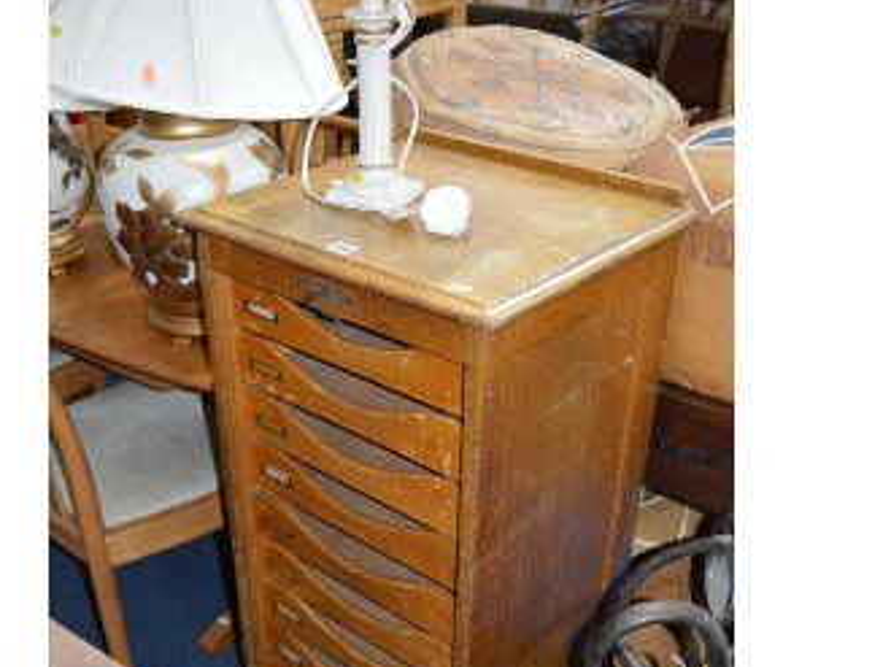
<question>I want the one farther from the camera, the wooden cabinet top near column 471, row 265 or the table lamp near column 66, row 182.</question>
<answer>table lamp</answer>
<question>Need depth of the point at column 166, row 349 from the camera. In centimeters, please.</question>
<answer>227.5</answer>
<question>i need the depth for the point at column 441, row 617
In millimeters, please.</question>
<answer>1962</answer>
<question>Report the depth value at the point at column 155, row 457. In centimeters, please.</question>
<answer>255.0</answer>
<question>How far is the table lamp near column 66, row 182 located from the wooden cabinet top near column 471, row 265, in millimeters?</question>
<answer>899</answer>
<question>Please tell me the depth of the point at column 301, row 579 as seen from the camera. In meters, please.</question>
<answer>2.161</answer>
